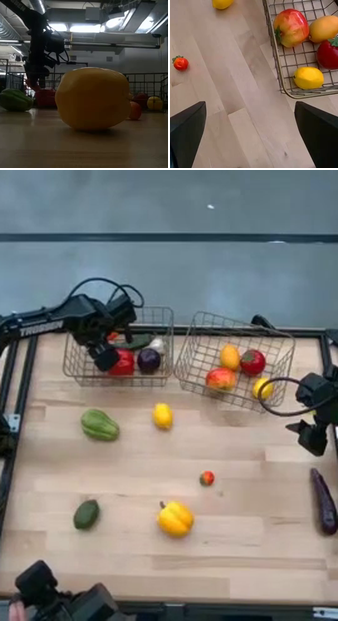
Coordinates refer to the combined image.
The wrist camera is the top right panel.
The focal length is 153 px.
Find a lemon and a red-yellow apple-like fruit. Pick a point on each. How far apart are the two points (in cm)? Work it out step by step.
Lemon: at (308, 78), depth ≈ 32.2 cm
Red-yellow apple-like fruit: at (291, 28), depth ≈ 31.7 cm
Difference in the image plane ≈ 11.1 cm
Depth difference = 32.2 - 31.7 = 0.5 cm
Distance = √(difference in the image plane² + depth difference²) = √(11.1² + 0.5²) = 11.1 cm
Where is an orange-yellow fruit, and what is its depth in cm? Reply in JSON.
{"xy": [325, 28], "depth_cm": 33.7}
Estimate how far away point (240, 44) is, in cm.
38.4
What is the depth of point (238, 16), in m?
0.40
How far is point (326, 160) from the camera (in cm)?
7.9
